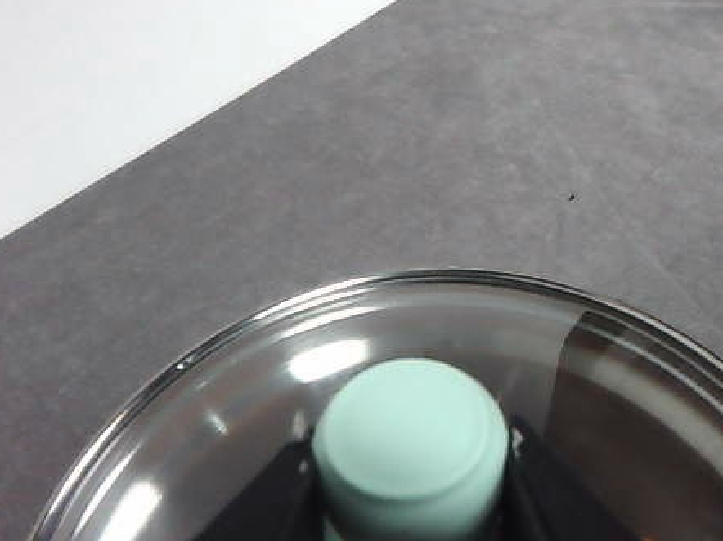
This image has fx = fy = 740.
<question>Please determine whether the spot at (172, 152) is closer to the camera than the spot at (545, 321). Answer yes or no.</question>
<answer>no</answer>
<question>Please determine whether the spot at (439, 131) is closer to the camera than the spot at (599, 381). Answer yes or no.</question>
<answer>no</answer>
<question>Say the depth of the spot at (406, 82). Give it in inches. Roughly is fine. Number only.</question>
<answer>23</answer>
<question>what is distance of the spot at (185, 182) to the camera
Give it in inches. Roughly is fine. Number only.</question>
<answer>20</answer>
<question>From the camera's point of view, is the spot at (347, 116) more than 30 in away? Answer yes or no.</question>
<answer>no</answer>
